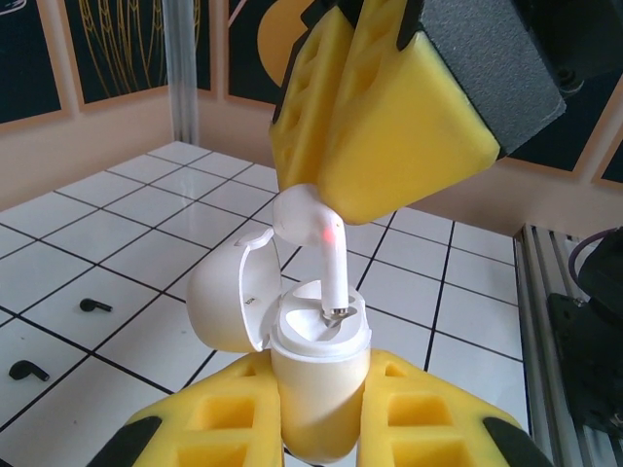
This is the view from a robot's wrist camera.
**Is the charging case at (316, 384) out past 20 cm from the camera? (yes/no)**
no

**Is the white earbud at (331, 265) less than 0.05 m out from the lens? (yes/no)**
no

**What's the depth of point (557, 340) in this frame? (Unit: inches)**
17.6 in

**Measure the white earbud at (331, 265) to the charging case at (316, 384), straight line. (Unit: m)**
0.024 m

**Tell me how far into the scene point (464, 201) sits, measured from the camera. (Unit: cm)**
72.3 cm

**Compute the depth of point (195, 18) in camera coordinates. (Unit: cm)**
75.2 cm

